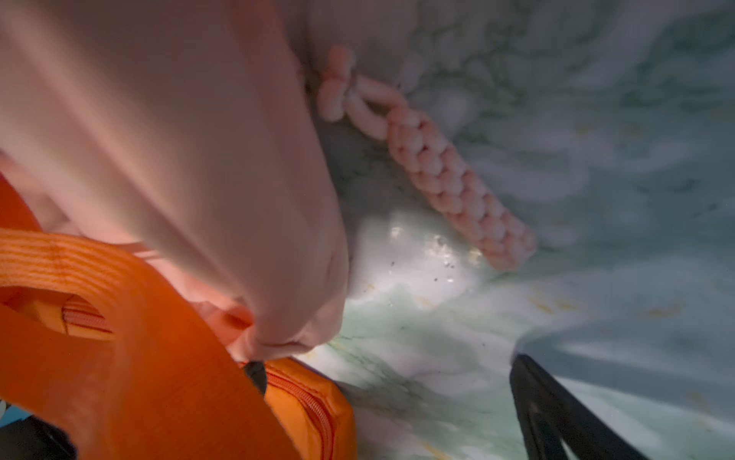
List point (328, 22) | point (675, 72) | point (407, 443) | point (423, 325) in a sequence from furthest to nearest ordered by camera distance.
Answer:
point (407, 443) > point (423, 325) > point (328, 22) > point (675, 72)

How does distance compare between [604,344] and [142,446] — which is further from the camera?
[604,344]

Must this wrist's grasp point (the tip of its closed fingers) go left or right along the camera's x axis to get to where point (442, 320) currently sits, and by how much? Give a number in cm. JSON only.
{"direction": "right", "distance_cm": 2.4}

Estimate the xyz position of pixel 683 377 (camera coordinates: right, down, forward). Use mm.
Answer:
(91, 43, 77)

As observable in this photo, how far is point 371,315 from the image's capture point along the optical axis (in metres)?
0.117

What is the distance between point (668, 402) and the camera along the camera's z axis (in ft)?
0.269

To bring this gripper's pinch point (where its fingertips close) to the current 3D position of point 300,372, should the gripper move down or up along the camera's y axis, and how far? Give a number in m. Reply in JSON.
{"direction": "down", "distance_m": 0.032}

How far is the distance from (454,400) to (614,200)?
101 millimetres

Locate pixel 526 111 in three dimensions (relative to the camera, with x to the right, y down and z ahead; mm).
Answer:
(36, -27, 65)

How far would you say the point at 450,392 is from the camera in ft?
0.387

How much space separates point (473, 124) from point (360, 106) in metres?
0.032

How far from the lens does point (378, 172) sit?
8.8 cm

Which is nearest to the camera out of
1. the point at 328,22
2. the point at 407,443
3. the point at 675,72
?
the point at 675,72

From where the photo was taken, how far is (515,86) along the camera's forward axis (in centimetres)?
6.3

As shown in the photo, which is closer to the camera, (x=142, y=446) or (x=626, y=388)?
(x=142, y=446)

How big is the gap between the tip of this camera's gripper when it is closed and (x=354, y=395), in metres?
0.071

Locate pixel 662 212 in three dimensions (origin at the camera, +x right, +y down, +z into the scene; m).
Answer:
(0.069, -0.003, 0.063)

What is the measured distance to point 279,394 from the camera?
0.158 metres

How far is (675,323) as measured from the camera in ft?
0.236

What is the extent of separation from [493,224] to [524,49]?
4.0 cm

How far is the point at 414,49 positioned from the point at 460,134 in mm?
24

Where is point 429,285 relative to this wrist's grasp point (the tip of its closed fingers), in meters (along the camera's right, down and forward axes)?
(0.018, -0.029, 0.004)

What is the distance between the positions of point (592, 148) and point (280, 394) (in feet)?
0.616

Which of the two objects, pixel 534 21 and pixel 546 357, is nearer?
pixel 534 21

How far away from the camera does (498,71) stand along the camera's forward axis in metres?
0.063

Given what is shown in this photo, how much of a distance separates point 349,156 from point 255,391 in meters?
0.069

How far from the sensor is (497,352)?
0.099 meters
